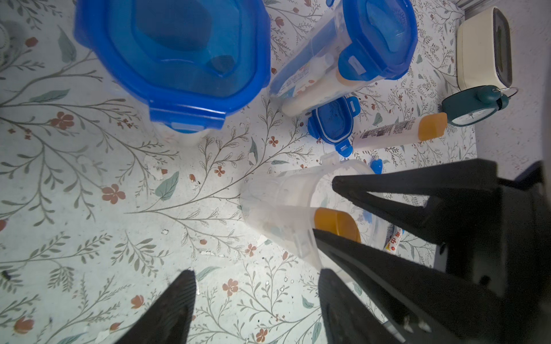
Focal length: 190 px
Operator: Gripper-to-bottle located at x=425, y=128 alignment offset, please.
[A] 209 mm to the right / 22 mm down
[B] 209 mm to the right / 22 mm up
[C] 209 mm to the left / 22 mm up
[D] 209 mm to the left / 22 mm down
Robot: [B]
Operator: how much further forward from the fingertips to the bottle located at x=425, y=128
[A] 89 mm
[B] 358 mm
[C] 178 mm
[D] 718 mm
Robot: [C]
